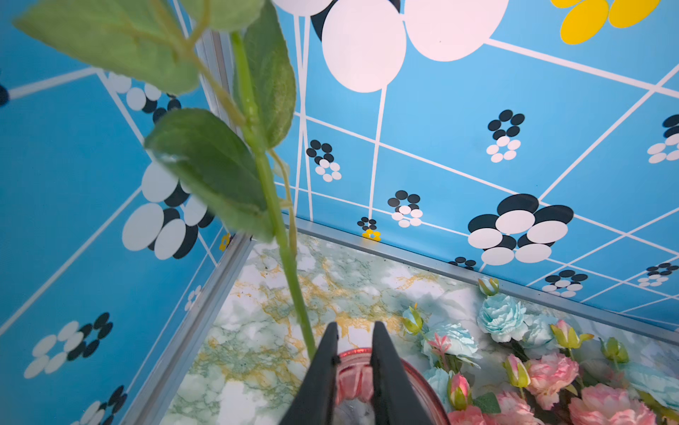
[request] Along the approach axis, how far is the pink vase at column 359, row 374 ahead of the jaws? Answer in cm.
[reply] 2.7
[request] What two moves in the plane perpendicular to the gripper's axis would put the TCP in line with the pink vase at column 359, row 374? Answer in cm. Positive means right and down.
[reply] [0.5, 7.6]
